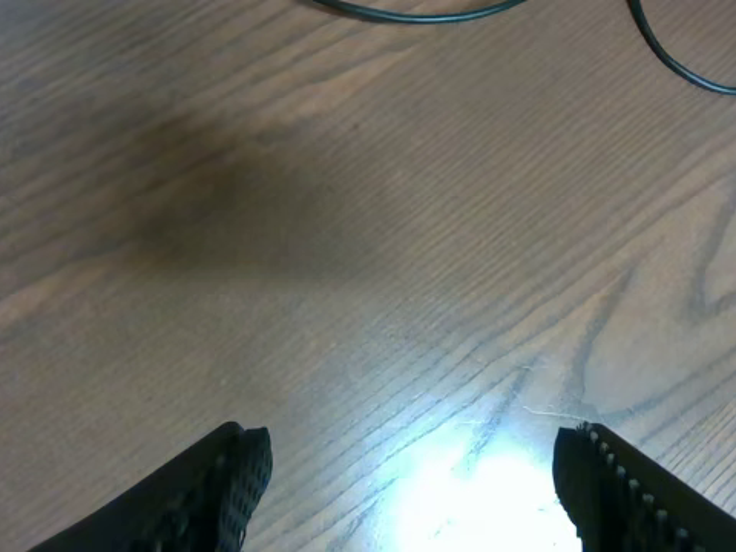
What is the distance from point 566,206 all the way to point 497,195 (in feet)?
0.138

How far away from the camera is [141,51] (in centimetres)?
28.4

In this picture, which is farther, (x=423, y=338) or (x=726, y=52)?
(x=726, y=52)

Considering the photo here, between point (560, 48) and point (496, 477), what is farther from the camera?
point (560, 48)

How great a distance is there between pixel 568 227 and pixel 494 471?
144 millimetres

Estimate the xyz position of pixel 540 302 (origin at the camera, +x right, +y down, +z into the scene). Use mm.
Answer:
(98, 15, 277)

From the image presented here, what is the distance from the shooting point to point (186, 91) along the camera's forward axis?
0.282 meters

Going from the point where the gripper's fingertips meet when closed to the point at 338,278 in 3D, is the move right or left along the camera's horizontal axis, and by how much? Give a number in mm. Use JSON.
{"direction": "left", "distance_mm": 24}

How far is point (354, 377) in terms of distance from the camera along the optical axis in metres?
0.268

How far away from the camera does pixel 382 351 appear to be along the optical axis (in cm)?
27.0

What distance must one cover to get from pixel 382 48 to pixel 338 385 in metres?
0.193

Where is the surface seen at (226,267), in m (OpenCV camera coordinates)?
(-0.074, -0.004, 0.272)

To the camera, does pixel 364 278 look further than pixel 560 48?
No

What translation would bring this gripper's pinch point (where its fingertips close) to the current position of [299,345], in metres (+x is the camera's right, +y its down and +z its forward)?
(-0.044, 0.003, 0.174)

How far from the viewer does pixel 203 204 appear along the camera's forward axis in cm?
27.5

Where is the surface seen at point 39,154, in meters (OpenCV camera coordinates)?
(-0.171, -0.064, 0.275)

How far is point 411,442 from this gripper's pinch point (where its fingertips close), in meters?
0.180

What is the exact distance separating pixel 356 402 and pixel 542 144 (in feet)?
0.599

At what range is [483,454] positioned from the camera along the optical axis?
0.266 meters

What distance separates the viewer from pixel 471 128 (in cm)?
28.6

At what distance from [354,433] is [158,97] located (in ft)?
0.689

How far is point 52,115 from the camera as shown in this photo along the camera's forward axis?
0.278 meters

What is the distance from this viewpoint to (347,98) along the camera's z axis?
0.285m

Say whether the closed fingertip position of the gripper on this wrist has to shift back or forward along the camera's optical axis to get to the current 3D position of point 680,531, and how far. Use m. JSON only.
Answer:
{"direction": "back", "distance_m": 0.038}

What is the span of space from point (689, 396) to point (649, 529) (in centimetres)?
26.0
